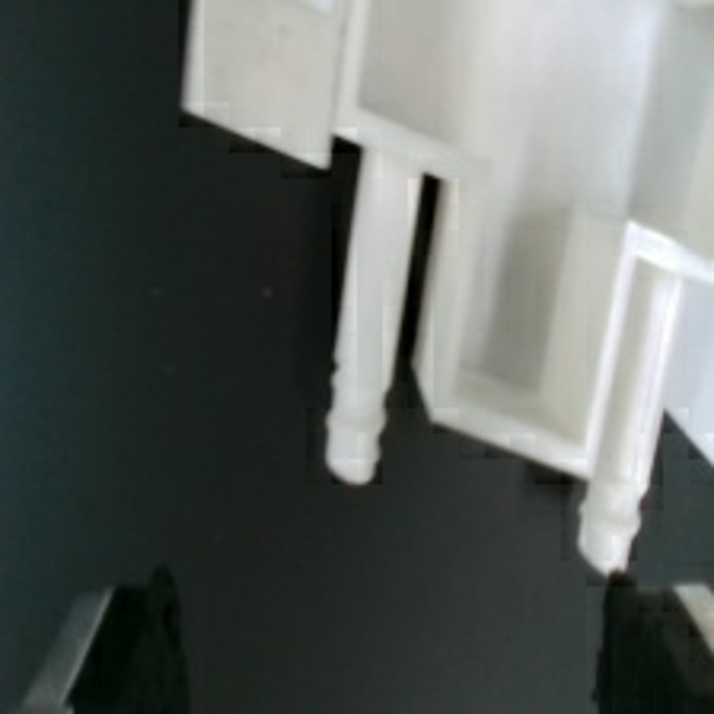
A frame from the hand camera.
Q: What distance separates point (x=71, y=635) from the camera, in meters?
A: 0.071
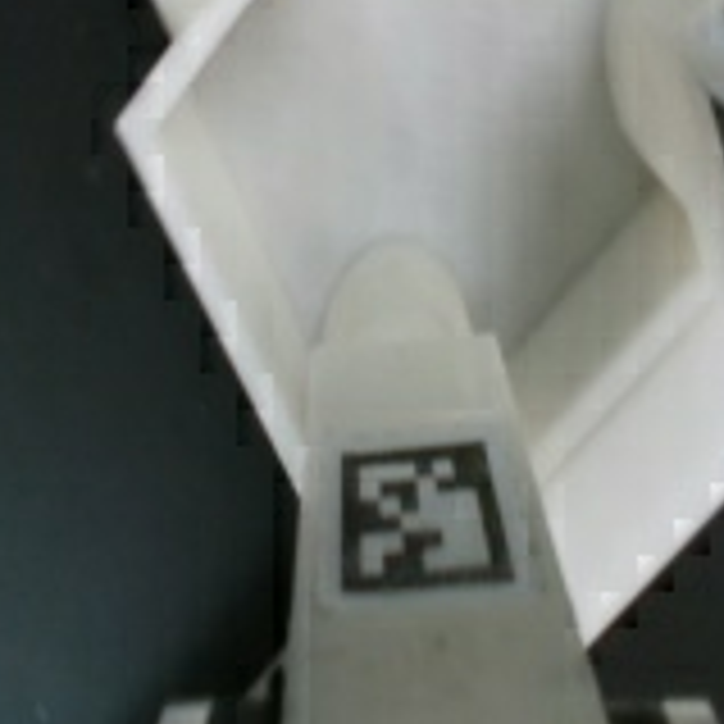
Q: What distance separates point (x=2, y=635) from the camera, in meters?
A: 0.168
